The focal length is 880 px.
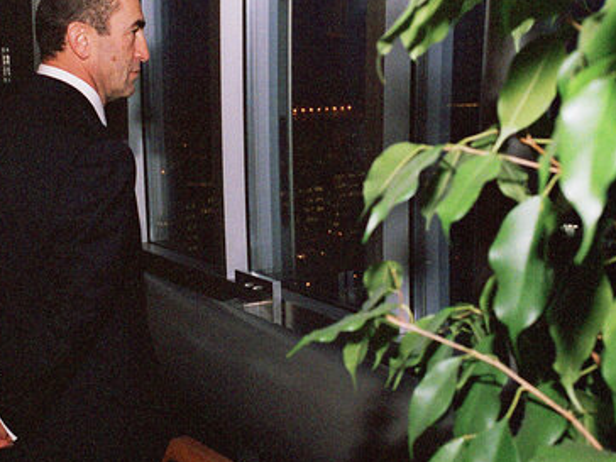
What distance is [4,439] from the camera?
2.01 metres

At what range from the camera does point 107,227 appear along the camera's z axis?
1.85 metres

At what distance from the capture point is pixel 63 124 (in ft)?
6.24

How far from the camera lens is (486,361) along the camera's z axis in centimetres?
78

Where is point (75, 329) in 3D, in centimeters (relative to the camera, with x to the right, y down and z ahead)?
(-50, 21, 188)

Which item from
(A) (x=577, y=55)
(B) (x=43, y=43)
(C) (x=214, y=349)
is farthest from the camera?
(C) (x=214, y=349)

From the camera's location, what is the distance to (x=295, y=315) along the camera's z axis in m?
2.73

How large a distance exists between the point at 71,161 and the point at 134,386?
57 centimetres

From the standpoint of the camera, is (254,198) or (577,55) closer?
(577,55)

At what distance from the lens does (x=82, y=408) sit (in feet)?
6.55

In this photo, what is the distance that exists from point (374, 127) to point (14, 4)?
9.53ft

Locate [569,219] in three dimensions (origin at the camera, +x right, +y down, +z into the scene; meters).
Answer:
(0.29, -0.01, 0.99)

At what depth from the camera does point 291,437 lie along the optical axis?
199 cm

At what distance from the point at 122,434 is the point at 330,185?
1062 mm

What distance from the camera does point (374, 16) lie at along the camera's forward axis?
2.17 meters

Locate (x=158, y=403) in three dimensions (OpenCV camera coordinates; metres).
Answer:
(-0.37, 0.43, 2.16)

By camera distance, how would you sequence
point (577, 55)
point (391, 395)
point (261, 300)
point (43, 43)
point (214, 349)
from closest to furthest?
point (577, 55) < point (391, 395) < point (43, 43) < point (214, 349) < point (261, 300)

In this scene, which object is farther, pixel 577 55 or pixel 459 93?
pixel 459 93

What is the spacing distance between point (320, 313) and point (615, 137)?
2205mm

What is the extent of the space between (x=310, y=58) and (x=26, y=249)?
48.7 inches

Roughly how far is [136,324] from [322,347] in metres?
0.44

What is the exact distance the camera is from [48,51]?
201 cm

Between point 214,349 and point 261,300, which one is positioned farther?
point 261,300
